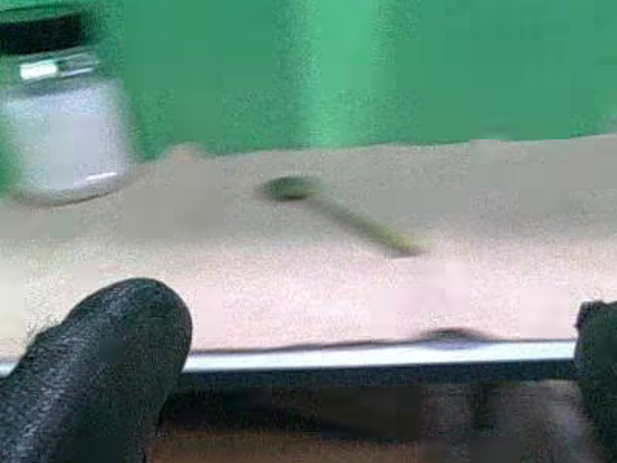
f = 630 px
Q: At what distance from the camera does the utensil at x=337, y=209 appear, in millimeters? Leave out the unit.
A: 518
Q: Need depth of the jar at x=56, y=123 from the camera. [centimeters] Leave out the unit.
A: 54.2
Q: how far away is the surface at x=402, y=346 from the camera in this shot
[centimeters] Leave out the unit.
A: 34.8
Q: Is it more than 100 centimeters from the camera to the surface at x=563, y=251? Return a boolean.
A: false
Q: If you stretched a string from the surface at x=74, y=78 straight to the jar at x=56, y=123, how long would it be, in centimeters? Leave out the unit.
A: 4.1
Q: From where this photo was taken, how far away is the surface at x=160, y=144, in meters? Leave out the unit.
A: 0.648
